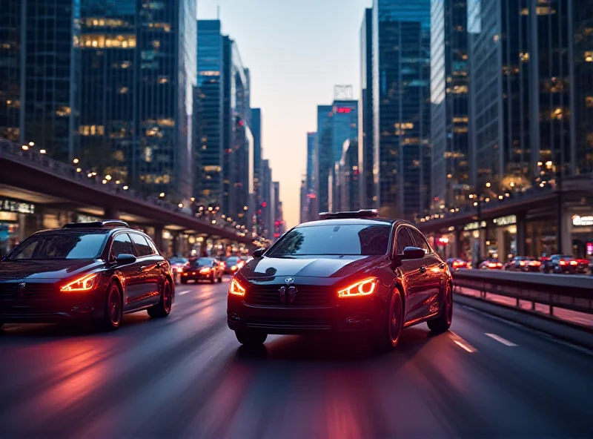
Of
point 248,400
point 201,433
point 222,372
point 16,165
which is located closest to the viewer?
point 201,433

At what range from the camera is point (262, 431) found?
18.1 feet

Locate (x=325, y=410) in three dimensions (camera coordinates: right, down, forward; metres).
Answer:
(0.24, 1.57, 6.27)

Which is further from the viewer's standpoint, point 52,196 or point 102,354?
point 52,196

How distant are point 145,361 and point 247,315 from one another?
133cm

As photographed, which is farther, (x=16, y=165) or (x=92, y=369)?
(x=16, y=165)

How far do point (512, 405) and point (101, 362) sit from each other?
4862 mm

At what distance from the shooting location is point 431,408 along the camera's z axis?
6410mm

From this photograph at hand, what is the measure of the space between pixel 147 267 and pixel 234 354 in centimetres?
553

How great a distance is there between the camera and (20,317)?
11586mm

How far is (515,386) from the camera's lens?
761 cm

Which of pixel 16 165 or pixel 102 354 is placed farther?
pixel 16 165

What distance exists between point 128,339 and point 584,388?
6.73m

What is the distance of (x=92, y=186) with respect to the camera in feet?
209

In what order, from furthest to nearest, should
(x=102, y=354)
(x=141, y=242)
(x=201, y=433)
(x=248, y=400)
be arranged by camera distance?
1. (x=141, y=242)
2. (x=102, y=354)
3. (x=248, y=400)
4. (x=201, y=433)

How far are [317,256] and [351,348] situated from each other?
1.35 metres

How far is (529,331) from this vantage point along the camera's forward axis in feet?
44.8

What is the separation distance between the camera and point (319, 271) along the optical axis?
9.23m

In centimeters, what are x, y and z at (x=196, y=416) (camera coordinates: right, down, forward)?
(-79, 155, 601)

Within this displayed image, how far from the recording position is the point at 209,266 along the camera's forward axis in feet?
130

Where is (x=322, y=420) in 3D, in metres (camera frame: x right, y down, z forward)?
(0.20, 1.55, 5.91)

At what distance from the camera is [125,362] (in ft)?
29.9

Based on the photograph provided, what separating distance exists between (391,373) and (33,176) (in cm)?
5071
